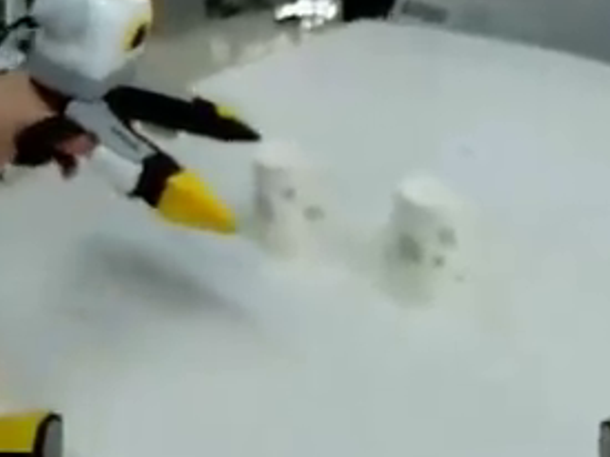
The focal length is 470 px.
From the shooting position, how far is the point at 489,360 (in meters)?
0.282

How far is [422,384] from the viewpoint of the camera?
0.274m

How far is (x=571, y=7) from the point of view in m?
0.852

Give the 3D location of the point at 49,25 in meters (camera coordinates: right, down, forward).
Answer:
(-0.154, -0.119, 0.232)

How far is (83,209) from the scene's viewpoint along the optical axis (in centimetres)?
47.6

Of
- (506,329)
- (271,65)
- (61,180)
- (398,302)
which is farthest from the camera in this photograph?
(271,65)

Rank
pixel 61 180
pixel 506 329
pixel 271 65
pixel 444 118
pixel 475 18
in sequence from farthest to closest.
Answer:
pixel 475 18 → pixel 271 65 → pixel 444 118 → pixel 61 180 → pixel 506 329

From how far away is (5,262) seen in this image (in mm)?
409

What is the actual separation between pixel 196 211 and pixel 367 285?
5.76 inches

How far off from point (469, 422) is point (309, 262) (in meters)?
0.182

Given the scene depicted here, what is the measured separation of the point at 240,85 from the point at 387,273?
51.4cm

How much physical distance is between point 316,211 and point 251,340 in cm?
11.3

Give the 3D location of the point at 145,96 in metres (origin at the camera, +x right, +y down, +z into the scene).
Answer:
(-0.121, -0.099, 0.331)

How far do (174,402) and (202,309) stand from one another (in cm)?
8.4

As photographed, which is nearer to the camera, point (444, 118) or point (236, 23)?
point (444, 118)

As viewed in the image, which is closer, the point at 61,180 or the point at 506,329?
the point at 506,329

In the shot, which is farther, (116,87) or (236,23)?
(236,23)

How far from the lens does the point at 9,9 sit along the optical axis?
18.57 inches

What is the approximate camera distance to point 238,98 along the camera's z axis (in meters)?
0.706

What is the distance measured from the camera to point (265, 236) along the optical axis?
0.381m

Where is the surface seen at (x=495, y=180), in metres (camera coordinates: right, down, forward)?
(0.197, -0.049, 0.458)

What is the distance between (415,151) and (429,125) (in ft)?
0.262

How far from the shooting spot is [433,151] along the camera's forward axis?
51.6 centimetres
